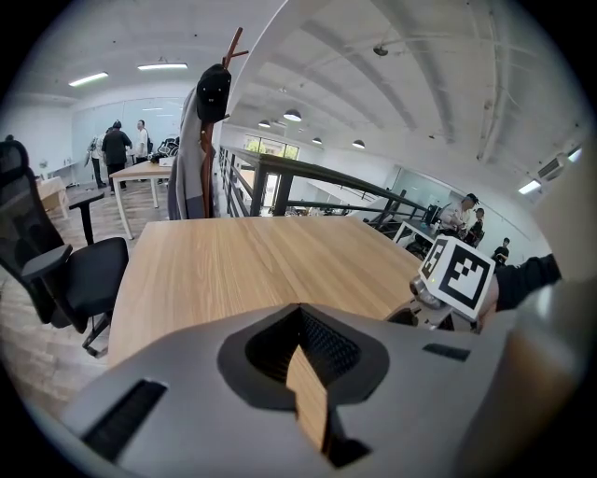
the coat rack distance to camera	510 mm
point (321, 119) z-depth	5181 mm
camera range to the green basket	not in view
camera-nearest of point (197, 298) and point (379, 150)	point (197, 298)
